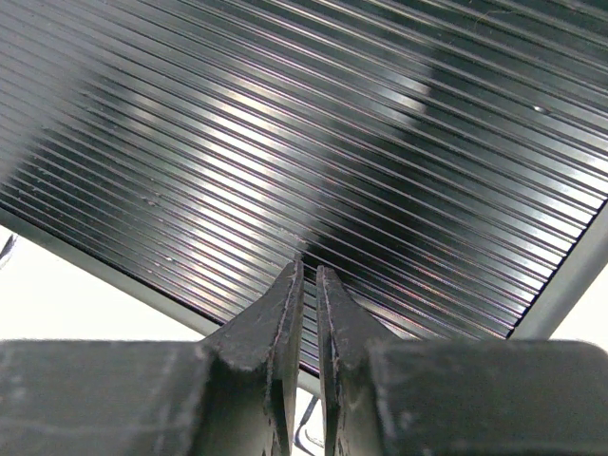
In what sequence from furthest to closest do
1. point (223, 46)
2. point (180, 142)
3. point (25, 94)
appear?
point (25, 94) → point (180, 142) → point (223, 46)

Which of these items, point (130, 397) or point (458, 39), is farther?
point (458, 39)

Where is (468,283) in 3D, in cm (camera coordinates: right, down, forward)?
(7.7, 2.6, 18.8)

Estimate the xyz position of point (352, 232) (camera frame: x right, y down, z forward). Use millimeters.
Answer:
(24, 2, 197)

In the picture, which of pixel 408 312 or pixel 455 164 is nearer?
pixel 455 164

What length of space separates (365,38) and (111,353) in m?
0.163

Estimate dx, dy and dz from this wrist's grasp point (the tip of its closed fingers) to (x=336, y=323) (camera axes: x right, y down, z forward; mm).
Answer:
(6, 4, -59)

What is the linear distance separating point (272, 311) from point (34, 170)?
0.769ft

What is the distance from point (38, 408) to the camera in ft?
0.102

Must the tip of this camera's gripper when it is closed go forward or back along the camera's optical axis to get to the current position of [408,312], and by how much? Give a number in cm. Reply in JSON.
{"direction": "forward", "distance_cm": 5.2}

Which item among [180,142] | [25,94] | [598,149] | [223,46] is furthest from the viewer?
[25,94]

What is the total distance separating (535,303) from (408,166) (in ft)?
0.278

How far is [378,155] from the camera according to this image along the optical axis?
18.1 centimetres

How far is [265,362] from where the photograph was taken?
0.213ft

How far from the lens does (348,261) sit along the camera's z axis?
0.203 metres

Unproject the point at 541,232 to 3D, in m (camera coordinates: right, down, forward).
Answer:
(0.101, 0.002, 0.172)

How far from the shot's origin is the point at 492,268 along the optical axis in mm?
183

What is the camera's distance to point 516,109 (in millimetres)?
157

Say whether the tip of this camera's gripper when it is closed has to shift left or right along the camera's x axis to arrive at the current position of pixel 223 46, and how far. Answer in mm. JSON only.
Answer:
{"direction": "left", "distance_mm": 37}

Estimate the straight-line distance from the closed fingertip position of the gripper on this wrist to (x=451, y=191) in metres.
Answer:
0.076

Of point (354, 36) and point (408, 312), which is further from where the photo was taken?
point (408, 312)

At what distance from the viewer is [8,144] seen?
10.19 inches

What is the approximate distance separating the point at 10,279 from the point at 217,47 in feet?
0.797

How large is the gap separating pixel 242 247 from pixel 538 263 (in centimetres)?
14.4

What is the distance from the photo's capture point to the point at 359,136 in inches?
7.08

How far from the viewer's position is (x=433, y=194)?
0.180 metres

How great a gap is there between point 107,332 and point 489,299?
249 mm
